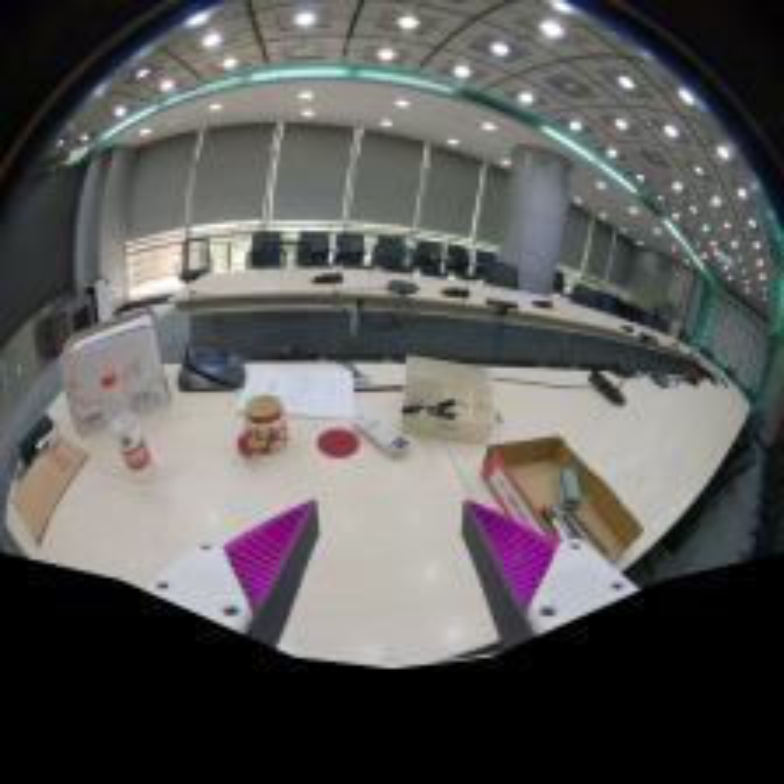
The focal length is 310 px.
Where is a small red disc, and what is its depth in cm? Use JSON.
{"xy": [337, 442], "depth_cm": 63.7}
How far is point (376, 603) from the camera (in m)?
0.350
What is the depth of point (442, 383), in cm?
74.0
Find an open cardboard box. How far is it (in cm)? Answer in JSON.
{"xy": [561, 498], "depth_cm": 54.4}
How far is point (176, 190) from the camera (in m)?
3.051
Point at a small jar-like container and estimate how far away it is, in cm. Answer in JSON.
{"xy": [264, 425], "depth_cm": 53.9}
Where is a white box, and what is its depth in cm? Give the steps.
Pixel: (449, 390)
Edge pixels: (403, 395), (493, 406)
Apparent span = √((493 − 403)² + (406 − 395)²) = 91 px
Physical span ≈ 22.6 cm
Distance = focal length × physical span ÷ apparent span = 310 × 22.6 ÷ 91 = 77.0 cm
